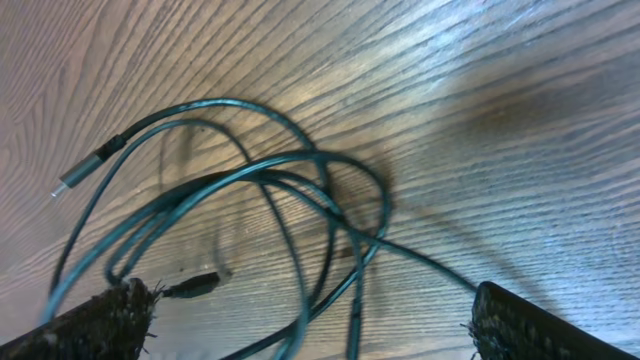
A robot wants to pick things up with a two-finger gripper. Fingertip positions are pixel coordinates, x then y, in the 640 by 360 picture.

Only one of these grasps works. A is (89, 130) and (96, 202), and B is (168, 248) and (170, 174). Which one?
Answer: A

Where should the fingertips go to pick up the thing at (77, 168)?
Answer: [[101, 140], [120, 176]]

